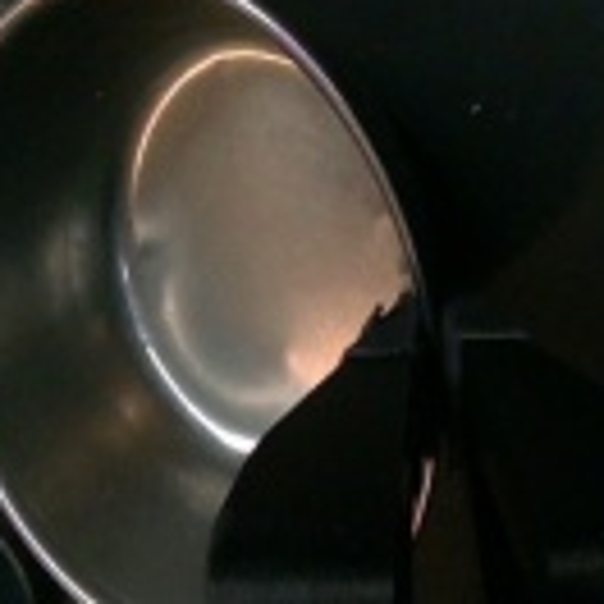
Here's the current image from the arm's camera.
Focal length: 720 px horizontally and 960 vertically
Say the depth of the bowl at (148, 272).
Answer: around 7.3 inches
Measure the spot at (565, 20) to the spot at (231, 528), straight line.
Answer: around 5.5 inches
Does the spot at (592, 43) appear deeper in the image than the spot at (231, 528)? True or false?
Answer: true
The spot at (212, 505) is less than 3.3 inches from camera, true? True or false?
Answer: false
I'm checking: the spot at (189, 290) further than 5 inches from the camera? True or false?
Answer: true
